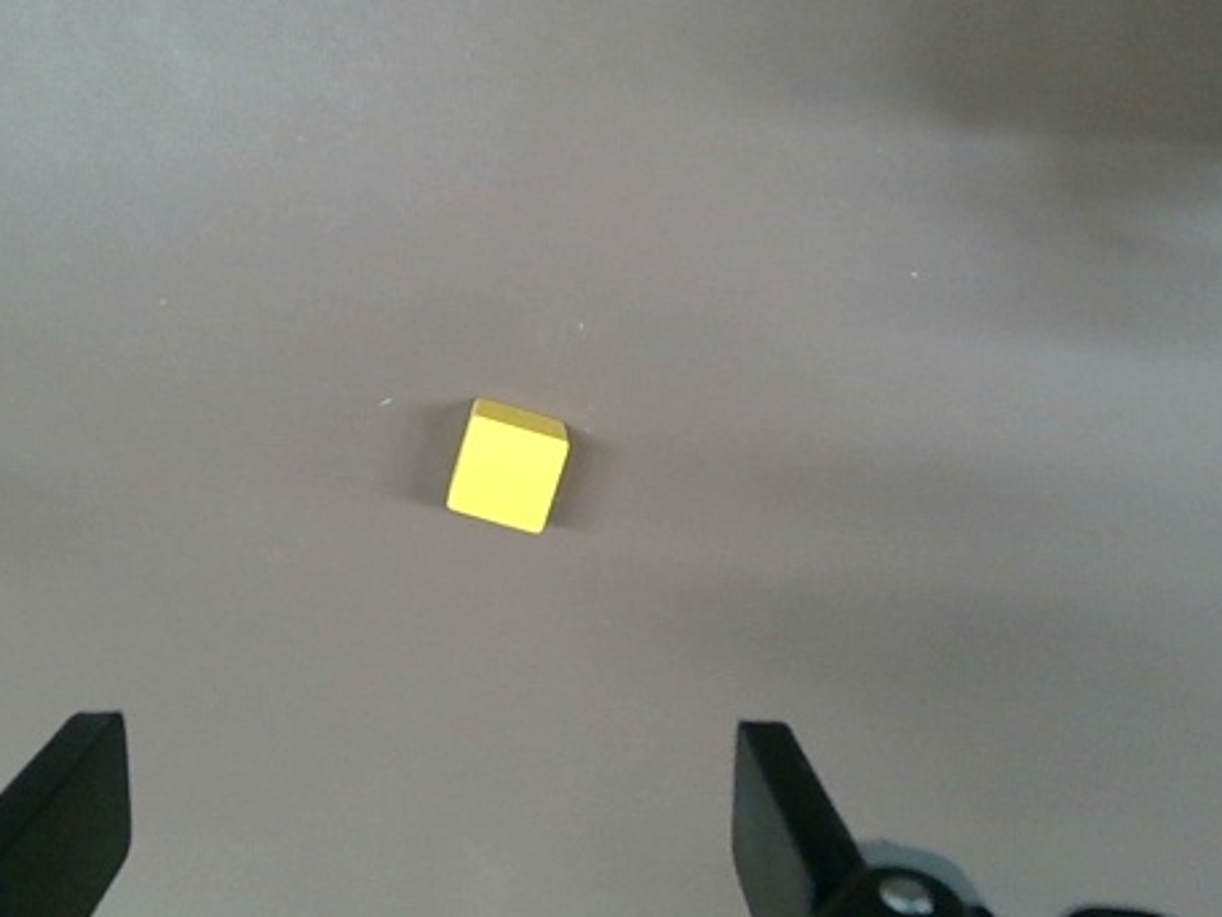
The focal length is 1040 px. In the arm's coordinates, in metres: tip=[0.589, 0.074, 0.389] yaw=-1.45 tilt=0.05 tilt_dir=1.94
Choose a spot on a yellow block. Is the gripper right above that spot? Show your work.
Yellow block: at (512, 458)
Spot straight below the gripper: (520, 387)
Gap right in the image ≈ -0.002 m
Gap up in the image ≈ -0.028 m
Image right, in the arm's axes = (cos(yaw), sin(yaw)) = (cos(-1.45), sin(-1.45)) = (0.121, -0.993)
Image up, in the arm's axes = (-sin(yaw), cos(yaw)) = (0.993, 0.121)
Move = gap right × image right + gap up × image up = -0.002 × (0.121, -0.993) + (-0.028) × (0.993, 0.121) = (-0.028, -0.001) m
Target = tip + move = (0.589, 0.074) + (-0.028, -0.001) = (0.561, 0.073) m
Length of the move = √((-0.028)² + (-0.001)²) = 0.028 m
Lined up (within 0.02 m)? 0.028 ≥ 0.02, so no
